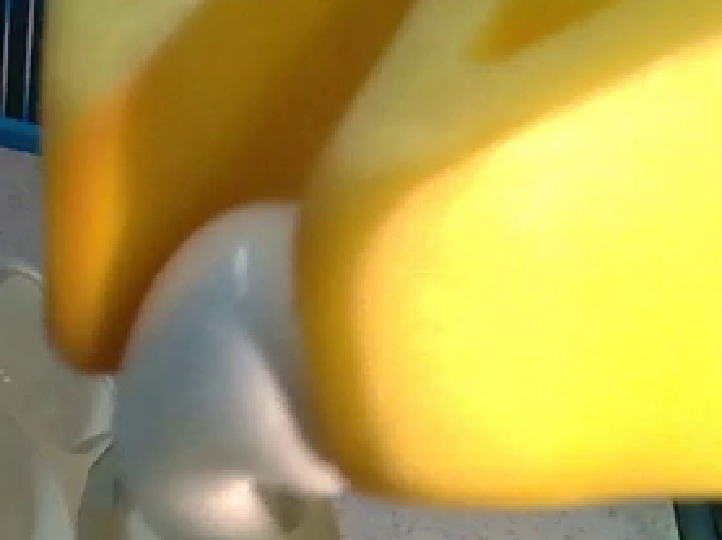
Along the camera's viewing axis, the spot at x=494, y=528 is 43.8 cm out.
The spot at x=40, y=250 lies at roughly 57.2 cm from the camera.
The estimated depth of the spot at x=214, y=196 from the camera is 5.0 cm.
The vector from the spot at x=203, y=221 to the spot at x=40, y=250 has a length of 55.2 cm.
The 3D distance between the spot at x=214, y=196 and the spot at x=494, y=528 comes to 41.0 cm.
